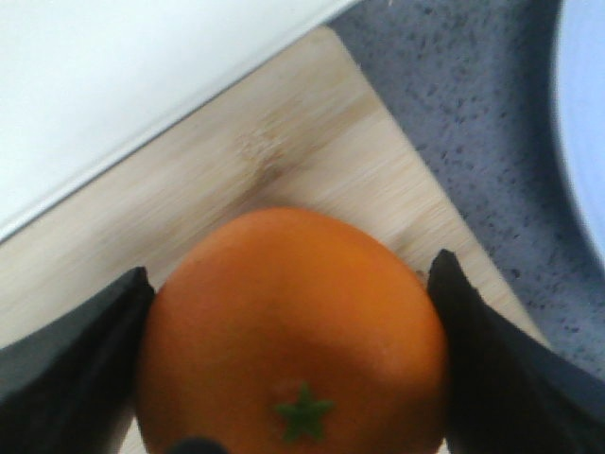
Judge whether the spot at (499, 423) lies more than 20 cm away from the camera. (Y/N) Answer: N.
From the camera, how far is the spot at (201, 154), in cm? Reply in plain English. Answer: From where the picture was taken, the spot at (201, 154) is about 15.8 cm away.
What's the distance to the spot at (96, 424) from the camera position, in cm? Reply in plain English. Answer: In this image, the depth of the spot at (96, 424) is roughly 8.5 cm.
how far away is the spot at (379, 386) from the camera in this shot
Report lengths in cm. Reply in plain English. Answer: Measured from the camera, the spot at (379, 386) is 8.4 cm away.
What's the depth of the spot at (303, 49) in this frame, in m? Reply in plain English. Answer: The spot at (303, 49) has a depth from the camera of 0.156 m.
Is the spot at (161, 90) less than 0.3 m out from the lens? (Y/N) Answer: Y.
